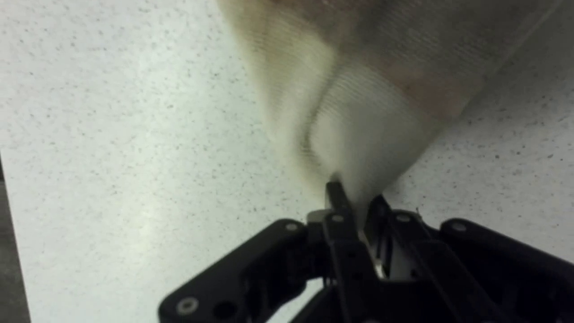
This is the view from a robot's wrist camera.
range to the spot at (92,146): 20 centimetres
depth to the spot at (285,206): 22 centimetres
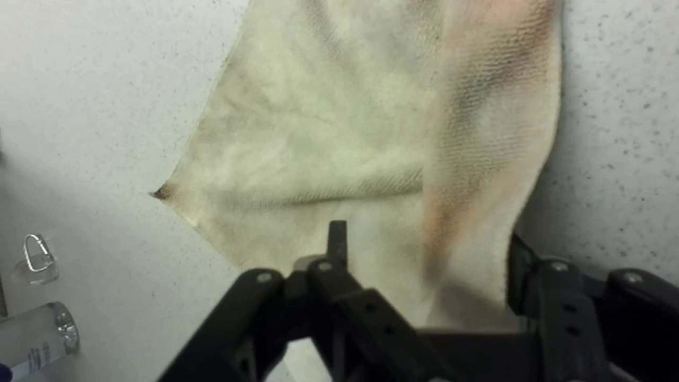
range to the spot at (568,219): 16 centimetres
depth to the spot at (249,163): 25 centimetres
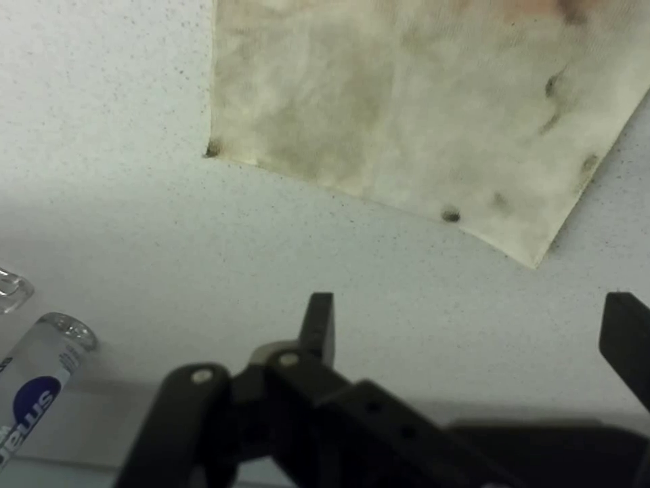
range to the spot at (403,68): 33 centimetres
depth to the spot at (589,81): 30 centimetres
